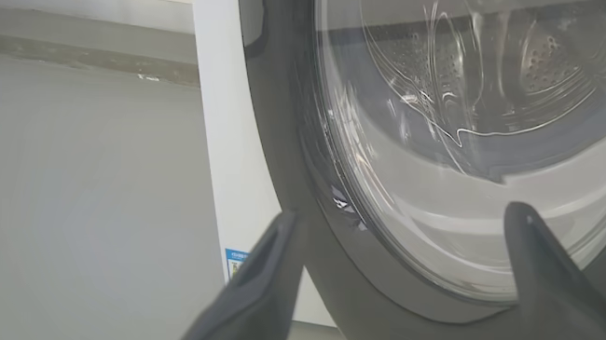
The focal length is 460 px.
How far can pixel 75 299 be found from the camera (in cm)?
75.3

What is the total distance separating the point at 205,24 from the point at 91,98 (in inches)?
39.00

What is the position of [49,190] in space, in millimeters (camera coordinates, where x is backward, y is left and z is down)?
(-997, 465, 39)

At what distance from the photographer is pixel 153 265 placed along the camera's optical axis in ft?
2.650

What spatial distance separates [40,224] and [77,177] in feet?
0.499

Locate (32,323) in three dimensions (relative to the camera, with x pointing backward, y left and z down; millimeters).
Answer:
(-718, 359, 210)

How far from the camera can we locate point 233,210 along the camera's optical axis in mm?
591

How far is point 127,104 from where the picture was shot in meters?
1.332

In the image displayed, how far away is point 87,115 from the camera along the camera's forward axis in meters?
1.278

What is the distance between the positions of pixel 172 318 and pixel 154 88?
881mm

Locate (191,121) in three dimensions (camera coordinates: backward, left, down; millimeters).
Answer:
(-1251, 268, -120)

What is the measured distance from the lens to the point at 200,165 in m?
1.072

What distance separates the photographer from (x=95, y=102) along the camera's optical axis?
1.347 m

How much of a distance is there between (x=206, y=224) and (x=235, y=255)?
0.886 feet

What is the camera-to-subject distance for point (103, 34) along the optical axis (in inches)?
62.52

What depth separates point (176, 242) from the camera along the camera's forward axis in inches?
33.68
